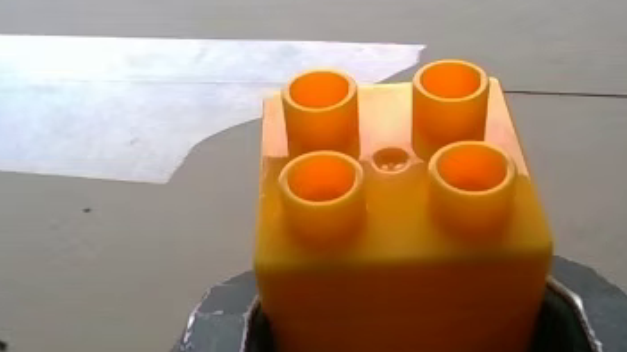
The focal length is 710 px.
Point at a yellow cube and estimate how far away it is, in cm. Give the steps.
Location: (399, 268)
Edges: (256, 261), (550, 240)
Apparent size = √((550 - 256)² + (261 - 240)²) = 295 px
Physical size ≈ 3.1 cm
Depth = focal length × physical size / apparent size = 710 × 3.1 / 295 = 7.5 cm
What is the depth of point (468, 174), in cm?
7.9
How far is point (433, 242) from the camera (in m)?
0.074
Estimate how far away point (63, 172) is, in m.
0.165
